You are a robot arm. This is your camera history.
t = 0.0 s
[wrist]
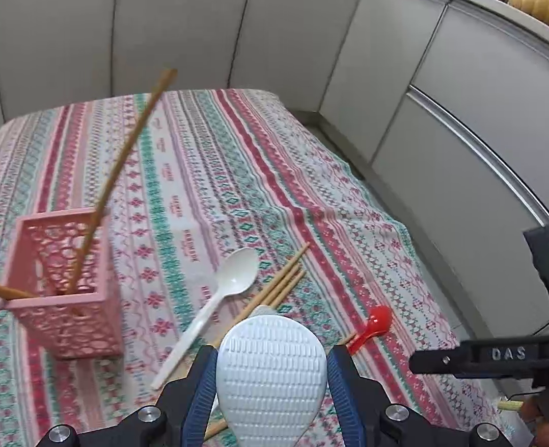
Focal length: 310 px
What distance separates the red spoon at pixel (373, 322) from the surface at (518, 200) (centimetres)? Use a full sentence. In the real scene, the red spoon at pixel (373, 322) and the surface at (518, 200) are separated by 56.4 centimetres, point to point.
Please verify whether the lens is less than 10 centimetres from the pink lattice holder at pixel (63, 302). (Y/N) N
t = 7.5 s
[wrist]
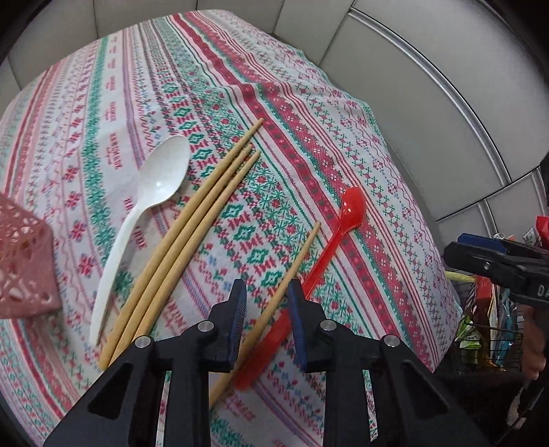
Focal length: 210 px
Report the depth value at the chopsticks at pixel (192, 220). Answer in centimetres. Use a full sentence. In camera coordinates, the chopsticks at pixel (192, 220) have a depth of 13.4 centimetres.
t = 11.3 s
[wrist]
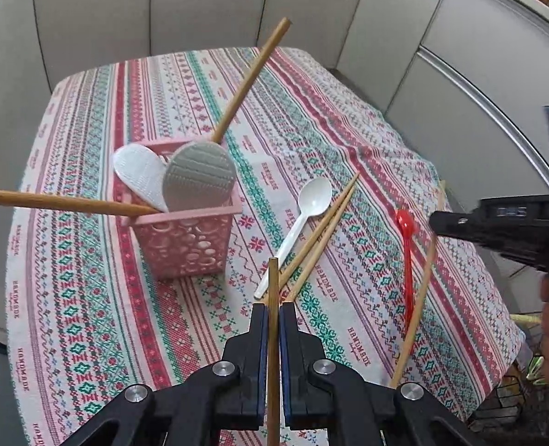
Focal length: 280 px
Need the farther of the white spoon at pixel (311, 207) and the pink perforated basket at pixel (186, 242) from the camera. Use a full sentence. Depth comparison of the white spoon at pixel (311, 207) and the pink perforated basket at pixel (186, 242): the farther is the white spoon.
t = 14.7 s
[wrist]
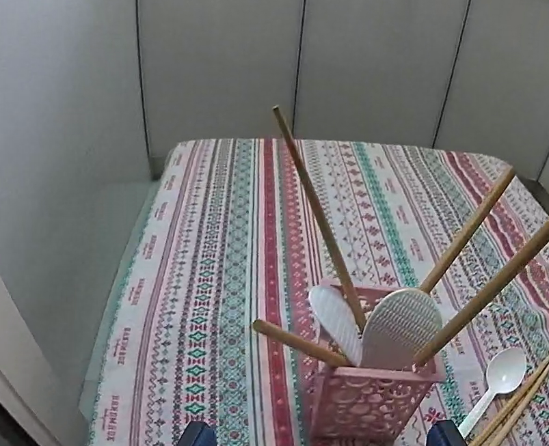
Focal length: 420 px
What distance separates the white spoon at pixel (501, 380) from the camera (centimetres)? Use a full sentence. The white spoon at pixel (501, 380) has a depth from the camera of 32.0 centimetres.
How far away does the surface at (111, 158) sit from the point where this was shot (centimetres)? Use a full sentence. In this image, the depth of the surface at (111, 158) is roughly 87.3 centimetres.
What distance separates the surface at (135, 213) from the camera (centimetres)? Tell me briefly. The surface at (135, 213) is at a depth of 104.9 centimetres.
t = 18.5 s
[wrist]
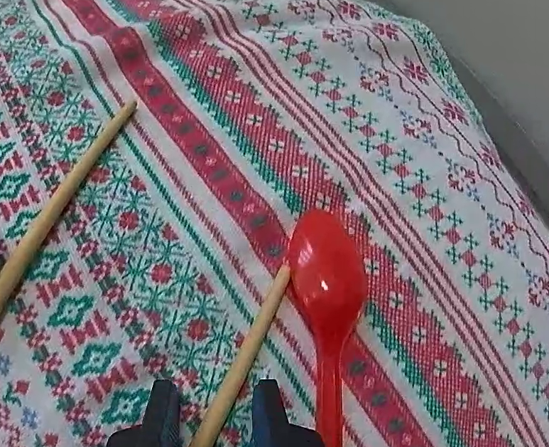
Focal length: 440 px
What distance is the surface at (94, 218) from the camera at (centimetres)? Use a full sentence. The distance between the lens and the surface at (94, 218) is 14.1 centimetres.
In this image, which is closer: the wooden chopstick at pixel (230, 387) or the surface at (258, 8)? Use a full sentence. For the wooden chopstick at pixel (230, 387) versus the surface at (258, 8), closer to the camera is the wooden chopstick at pixel (230, 387).
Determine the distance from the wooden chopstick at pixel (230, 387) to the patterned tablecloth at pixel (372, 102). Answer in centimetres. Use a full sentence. A string stretched from the wooden chopstick at pixel (230, 387) to the patterned tablecloth at pixel (372, 102) would measure 14.0 centimetres.
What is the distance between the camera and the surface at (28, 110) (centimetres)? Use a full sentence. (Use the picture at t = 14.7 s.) The photo places the surface at (28, 110) at a depth of 50.5 centimetres.
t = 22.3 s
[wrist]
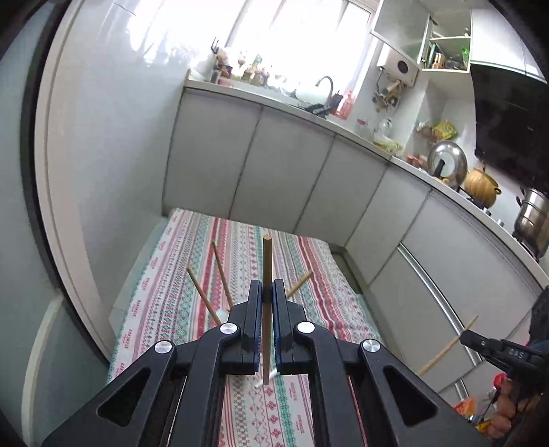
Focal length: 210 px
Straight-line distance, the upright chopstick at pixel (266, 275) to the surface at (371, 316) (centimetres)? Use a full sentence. Measured in 3D, the distance from the upright chopstick at pixel (266, 275) to the surface at (371, 316) is 116.5 centimetres.
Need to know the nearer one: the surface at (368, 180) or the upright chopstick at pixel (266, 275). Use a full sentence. Between the surface at (368, 180) and the upright chopstick at pixel (266, 275), the one more in the foreground is the upright chopstick at pixel (266, 275).
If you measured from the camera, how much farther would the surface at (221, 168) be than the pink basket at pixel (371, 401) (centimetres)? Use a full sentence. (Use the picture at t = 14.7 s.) The camera's distance to the surface at (221, 168) is greater than its distance to the pink basket at pixel (371, 401) by 36.8 centimetres.
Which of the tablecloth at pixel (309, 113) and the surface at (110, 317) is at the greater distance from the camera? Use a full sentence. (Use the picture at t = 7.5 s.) Checking the tablecloth at pixel (309, 113) against the surface at (110, 317), the farther from the camera turns out to be the tablecloth at pixel (309, 113).
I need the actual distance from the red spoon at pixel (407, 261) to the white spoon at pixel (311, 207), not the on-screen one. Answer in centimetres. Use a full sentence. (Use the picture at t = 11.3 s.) The straight-line distance between the red spoon at pixel (407, 261) and the white spoon at pixel (311, 207) is 13.2 centimetres.
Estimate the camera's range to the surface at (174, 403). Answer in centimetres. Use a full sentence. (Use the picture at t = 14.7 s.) As far as I can tell, the surface at (174, 403) is 30.9 centimetres from the camera.
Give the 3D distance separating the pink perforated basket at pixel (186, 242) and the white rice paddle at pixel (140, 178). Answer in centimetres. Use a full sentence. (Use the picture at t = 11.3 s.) The distance separating the pink perforated basket at pixel (186, 242) and the white rice paddle at pixel (140, 178) is roughly 5.8 centimetres.
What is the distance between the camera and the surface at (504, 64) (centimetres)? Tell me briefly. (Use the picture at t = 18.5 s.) The surface at (504, 64) is at a depth of 57.5 centimetres.
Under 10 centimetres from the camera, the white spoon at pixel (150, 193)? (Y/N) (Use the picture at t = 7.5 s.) N
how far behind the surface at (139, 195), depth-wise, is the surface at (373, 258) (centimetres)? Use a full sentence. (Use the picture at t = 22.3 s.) The distance from the camera to the surface at (373, 258) exceeds that to the surface at (139, 195) by 42.4 centimetres.
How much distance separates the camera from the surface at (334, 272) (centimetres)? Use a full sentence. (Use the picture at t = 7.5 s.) The distance from the camera to the surface at (334, 272) is 15.5 centimetres.
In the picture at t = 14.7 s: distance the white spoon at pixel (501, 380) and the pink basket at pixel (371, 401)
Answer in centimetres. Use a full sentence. The 3D distance between the white spoon at pixel (501, 380) and the pink basket at pixel (371, 401) comes to 16.1 centimetres.
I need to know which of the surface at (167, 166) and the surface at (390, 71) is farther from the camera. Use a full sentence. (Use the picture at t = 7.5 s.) As for the surface at (167, 166) and the surface at (390, 71), the farther away is the surface at (390, 71).
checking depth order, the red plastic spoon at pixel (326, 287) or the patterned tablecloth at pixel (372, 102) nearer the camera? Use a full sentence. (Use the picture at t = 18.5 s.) Out of the red plastic spoon at pixel (326, 287) and the patterned tablecloth at pixel (372, 102), closest to the camera is the red plastic spoon.
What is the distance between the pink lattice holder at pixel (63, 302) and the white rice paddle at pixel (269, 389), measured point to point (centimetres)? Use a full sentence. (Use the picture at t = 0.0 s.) The straight-line distance between the pink lattice holder at pixel (63, 302) and the white rice paddle at pixel (269, 389) is 12.8 centimetres.
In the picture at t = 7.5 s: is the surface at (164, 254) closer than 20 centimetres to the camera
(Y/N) Y
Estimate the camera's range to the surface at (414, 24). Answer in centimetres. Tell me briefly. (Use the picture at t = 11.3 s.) The surface at (414, 24) sits 71.3 centimetres from the camera.
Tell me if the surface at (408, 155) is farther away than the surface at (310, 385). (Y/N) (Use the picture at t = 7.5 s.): Y
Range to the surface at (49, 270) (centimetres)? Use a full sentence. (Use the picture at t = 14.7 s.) The camera sees the surface at (49, 270) at a depth of 58.5 centimetres.
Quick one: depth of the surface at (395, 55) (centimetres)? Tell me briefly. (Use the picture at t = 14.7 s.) The depth of the surface at (395, 55) is 100.3 centimetres.
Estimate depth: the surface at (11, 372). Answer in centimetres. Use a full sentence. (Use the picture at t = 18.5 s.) The photo places the surface at (11, 372) at a depth of 11.1 centimetres.
